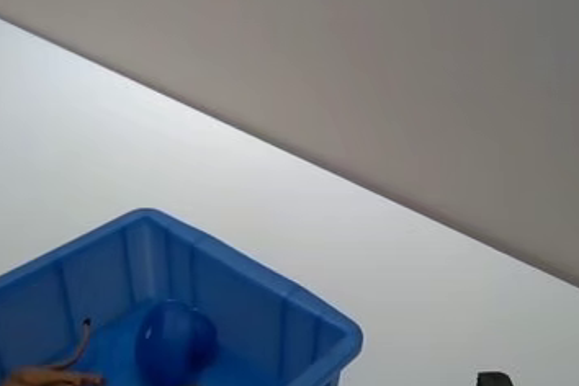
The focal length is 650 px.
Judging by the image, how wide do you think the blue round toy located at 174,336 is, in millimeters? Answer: 50 mm
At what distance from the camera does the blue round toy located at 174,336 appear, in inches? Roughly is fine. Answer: 15 in
